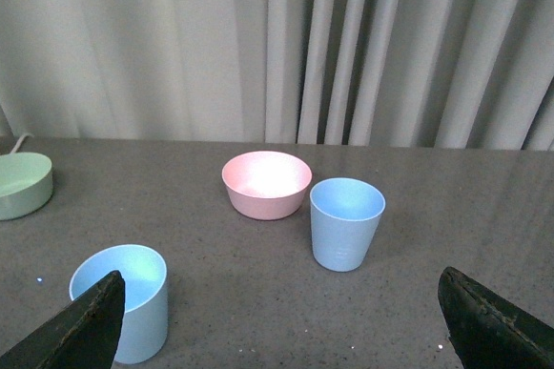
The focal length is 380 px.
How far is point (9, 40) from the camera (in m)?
0.641
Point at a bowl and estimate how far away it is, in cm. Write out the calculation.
Location: (266, 182)
Edge pixels: (226, 185), (307, 185)
Span in pixels = 307 - 226 = 81 px
Real span: about 11.0 cm
Depth = focal length * real span / span in pixels = 380 * 11.0 / 81 = 51.6 cm
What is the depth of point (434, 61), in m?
0.592
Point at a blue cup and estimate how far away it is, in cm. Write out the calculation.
Location: (347, 206)
Edge pixels: (347, 178), (347, 271)
Span in pixels = 271 - 178 = 93 px
Real span: about 10.2 cm
Depth = focal length * real span / span in pixels = 380 * 10.2 / 93 = 41.7 cm
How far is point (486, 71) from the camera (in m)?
0.583
